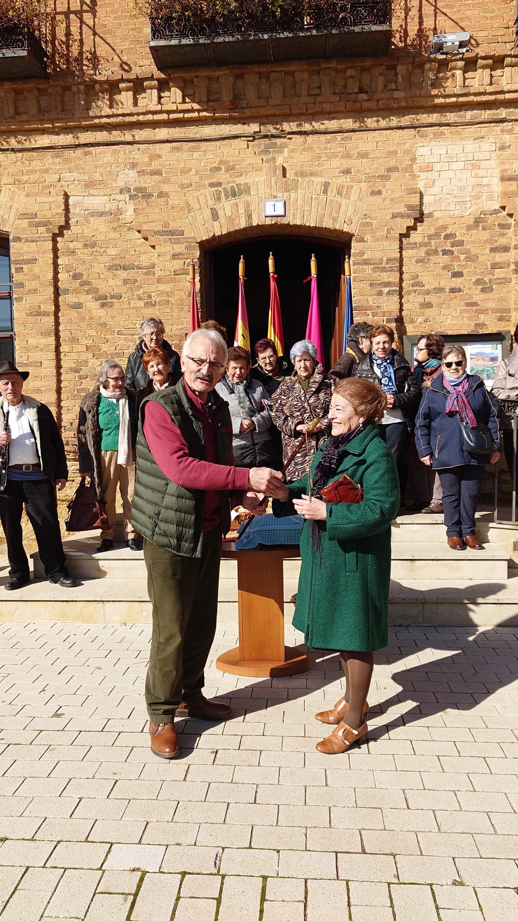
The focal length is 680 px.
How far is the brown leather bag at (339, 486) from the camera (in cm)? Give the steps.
Edges: (320, 491), (363, 491)
True size ~ 20.8 cm
Size in pixels = 363 - 320 = 43 px
Depth = focal length * true size / size in pixels = 680 * 20.8 / 43 = 328.9 cm
